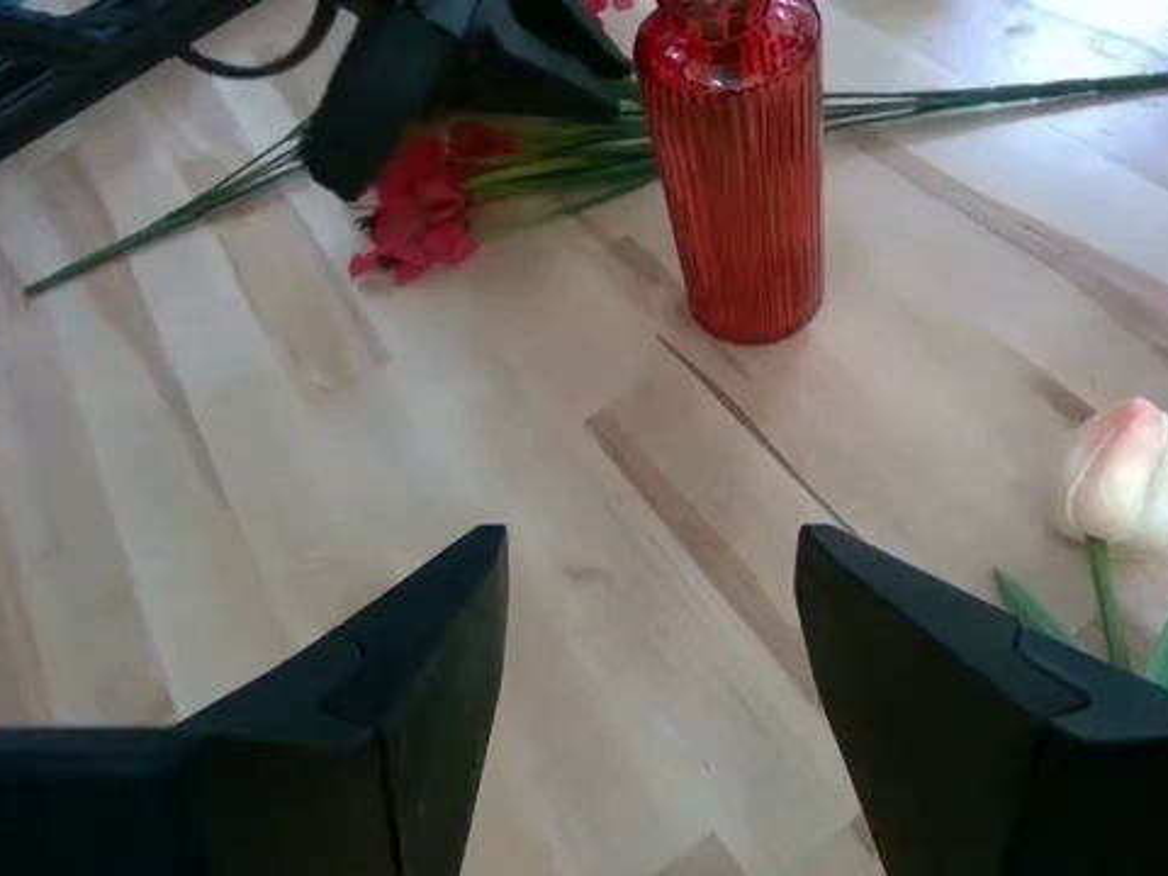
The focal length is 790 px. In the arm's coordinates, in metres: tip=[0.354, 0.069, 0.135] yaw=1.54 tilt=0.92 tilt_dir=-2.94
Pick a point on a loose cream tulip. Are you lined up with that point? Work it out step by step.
Loose cream tulip: pixel (1137, 475)
Going straight down, the gripper lands at: (773, 733)
Error right in the picture: about 0.104 m
Error up in the picture: about 0.056 m
Picture right, in the arm's axes = (cos(yaw), sin(yaw)) = (cos(1.54), sin(1.54)) = (0.031, 1.000)
Picture up, in the arm's axes = (-sin(yaw), cos(yaw)) = (-1.000, 0.031)
Move = error right * picture right + error up * picture up = 0.104 * (0.031, 1.000) + 0.056 * (-1.000, 0.031) = (-0.053, 0.106) m
Target = tip + move = (0.354, 0.069) + (-0.053, 0.106) = (0.301, 0.175) m
Distance to move = sqrt((-0.053)^2 + 0.106^2) = 0.119 m
Lined up (within 0.02 m)? 0.119 >= 0.02, so no
